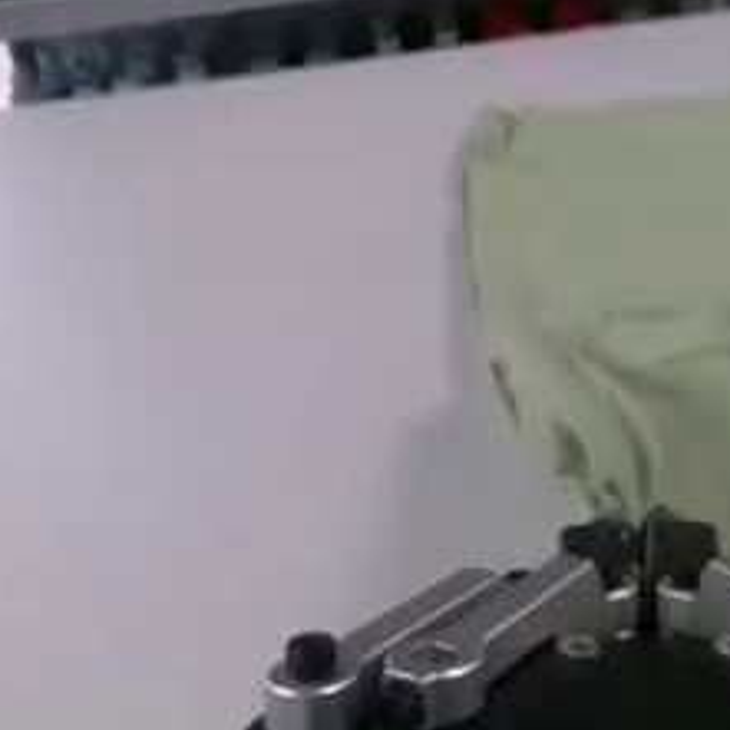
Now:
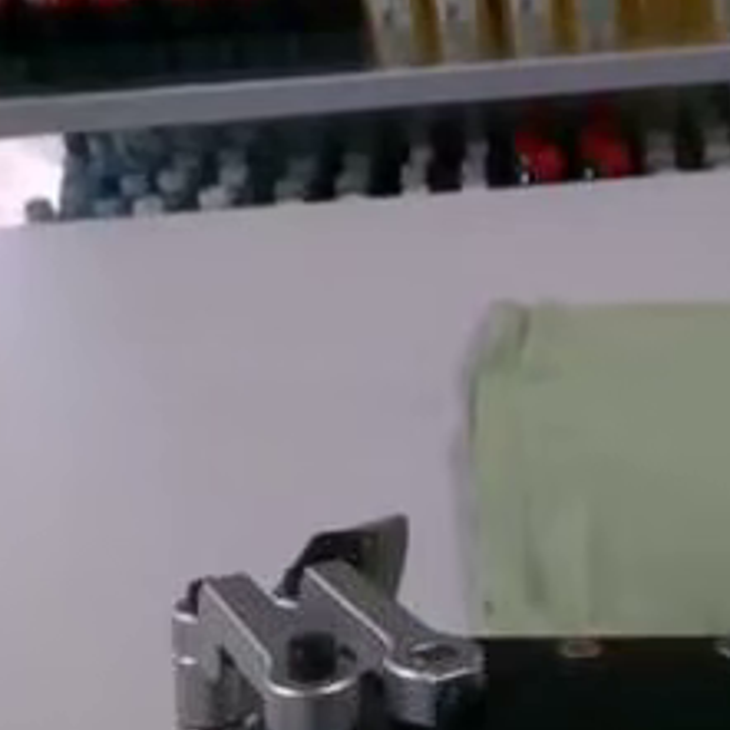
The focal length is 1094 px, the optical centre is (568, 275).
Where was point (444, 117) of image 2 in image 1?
[410, 5]
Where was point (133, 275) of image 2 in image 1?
[89, 155]
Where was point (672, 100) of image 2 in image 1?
out of view
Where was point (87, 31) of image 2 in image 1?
out of view
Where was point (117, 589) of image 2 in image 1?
[94, 469]
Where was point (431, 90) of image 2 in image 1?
out of view
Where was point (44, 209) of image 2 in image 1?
out of view
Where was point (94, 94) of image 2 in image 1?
out of view
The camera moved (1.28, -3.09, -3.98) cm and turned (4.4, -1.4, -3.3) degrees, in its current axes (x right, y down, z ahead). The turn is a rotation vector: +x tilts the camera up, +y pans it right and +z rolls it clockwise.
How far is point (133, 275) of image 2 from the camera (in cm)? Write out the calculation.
In image 1: (89, 155)
Lens distortion: small
Corrected for the turn = (89, 155) rotated by (-4.4, 1.4, 3.3) degrees = (129, 214)
Parallax in y = 214 - 275 = -61 px
Pixels from centre = 214 - 275 = -61 px
Depth = (focal length * move down - pixels from centre * move ahead) / parallax = (1094 * (-3.09) - (-61) * (-3.98)) / (-61) = (-3380.46 - 242.78) / (-61) = -3623.24 / (-61) = 59.4 cm
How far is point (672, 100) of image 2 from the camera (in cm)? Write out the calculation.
In image 1: out of view, so can't triangulate
Depth by eye ≈ 141.5 cm
